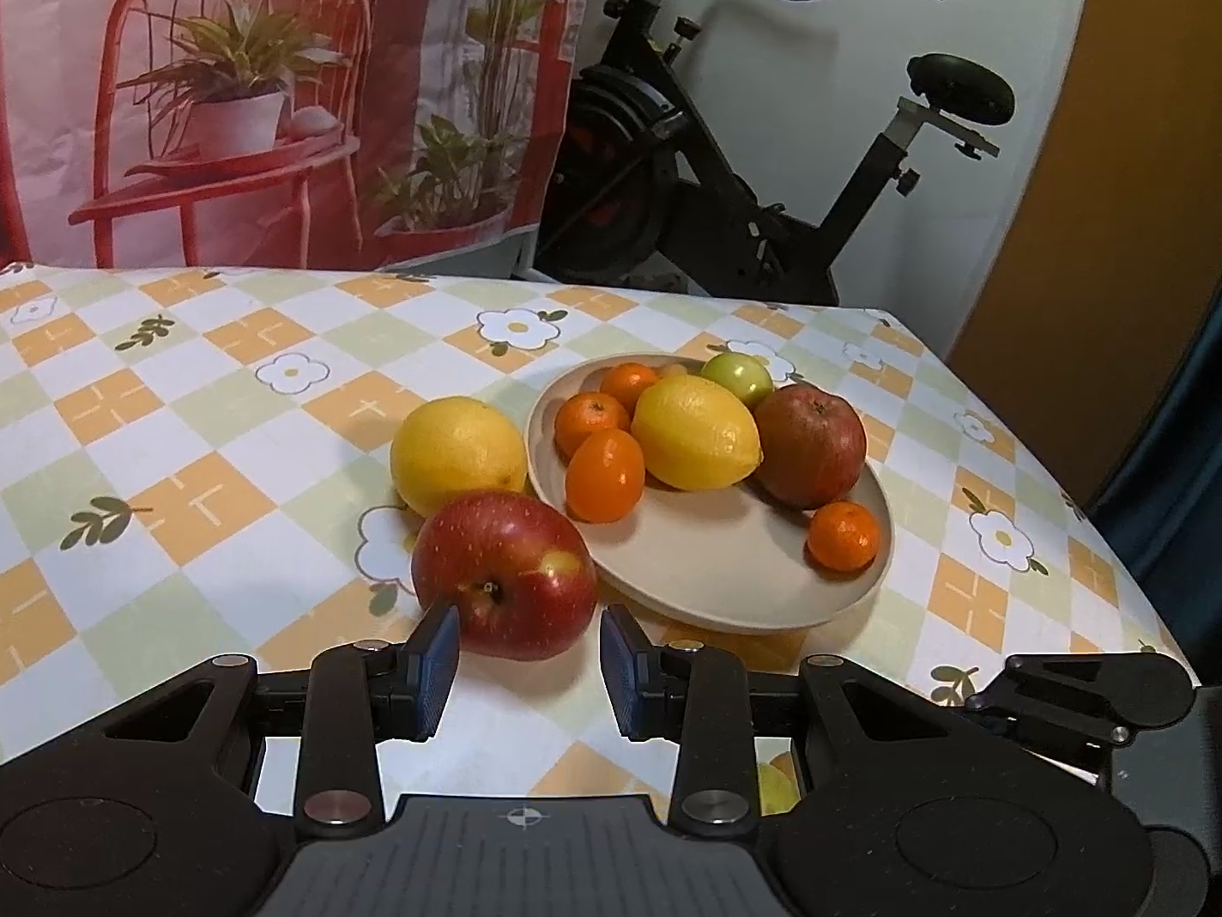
depth from camera for the red apple at pixel x=517, y=569 -> The image puts the red apple at pixel x=517, y=569 at a depth of 209 millimetres.
the red apple at pixel x=517, y=569 how wide -> The span of the red apple at pixel x=517, y=569 from edge to edge is 65 millimetres.
From the camera, how far is the green apple at pixel x=736, y=372? -> Relative to the camera, the green apple at pixel x=736, y=372 sits at a depth of 336 millimetres.
The lemon at pixel x=698, y=438 width? -> The breadth of the lemon at pixel x=698, y=438 is about 55 millimetres.
Estimate how far from the lens the lemon at pixel x=698, y=438 is. -> The lemon at pixel x=698, y=438 appears at a camera distance of 287 millimetres.
